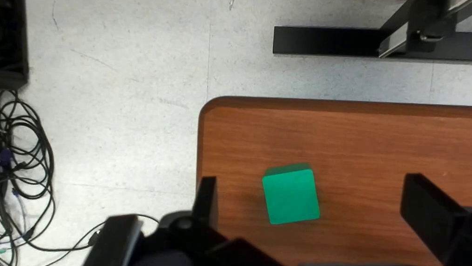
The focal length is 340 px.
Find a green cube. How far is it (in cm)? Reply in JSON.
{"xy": [289, 182], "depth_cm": 17.5}
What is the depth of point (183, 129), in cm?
105.9
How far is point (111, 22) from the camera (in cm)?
106.1
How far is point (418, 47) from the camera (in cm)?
28.7
